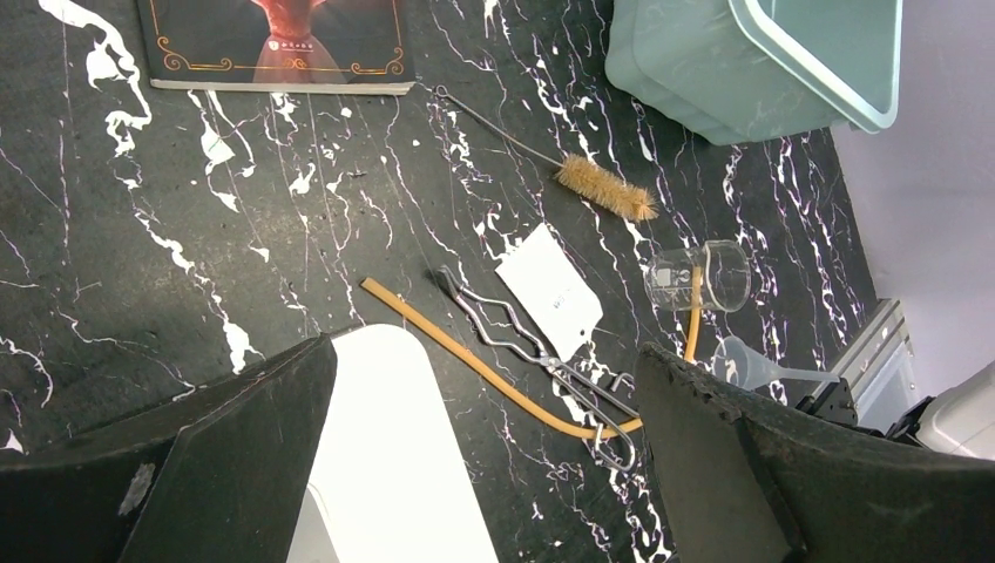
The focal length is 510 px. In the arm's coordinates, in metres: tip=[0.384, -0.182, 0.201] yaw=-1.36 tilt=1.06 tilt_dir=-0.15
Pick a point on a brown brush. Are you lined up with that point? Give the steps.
Brown brush: pixel (604, 189)
Where the gripper would land if lowered straight down: (321, 335)
Offset right in the picture ≈ 0.212 m
Offset up in the picture ≈ 0.114 m
Picture right, in the arm's axes = (cos(yaw), sin(yaw)) = (cos(-1.36), sin(-1.36)) = (0.209, -0.978)
Picture up, in the arm's axes = (-sin(yaw), cos(yaw)) = (0.978, 0.209)
Move = offset right × picture right + offset up × picture up = 0.212 × (0.209, -0.978) + 0.114 × (0.978, 0.209) = (0.156, -0.184) m
Target = tip + move = (0.384, -0.182) + (0.156, -0.184) = (0.540, -0.366) m
Distance to move = √(0.156² + (-0.184)²) = 0.241 m
Lined up (within 0.02 m)? 0.241 ≥ 0.02, so no
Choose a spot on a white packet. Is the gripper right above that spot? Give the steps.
White packet: pixel (549, 291)
Where the gripper would land if lowered straight down: (321, 335)
Offset right in the picture ≈ 0.169 m
Offset up in the picture ≈ 0.032 m
Picture right, in the arm's axes = (cos(yaw), sin(yaw)) = (cos(-1.36), sin(-1.36)) = (0.209, -0.978)
Picture up, in the arm's axes = (-sin(yaw), cos(yaw)) = (0.978, 0.209)
Move = offset right × picture right + offset up × picture up = 0.169 × (0.209, -0.978) + 0.032 × (0.978, 0.209) = (0.067, -0.159) m
Target = tip + move = (0.384, -0.182) + (0.067, -0.159) = (0.451, -0.341) m
Distance to move = √(0.067² + (-0.159)²) = 0.173 m
Lined up (within 0.02 m)? 0.173 ≥ 0.02, so no
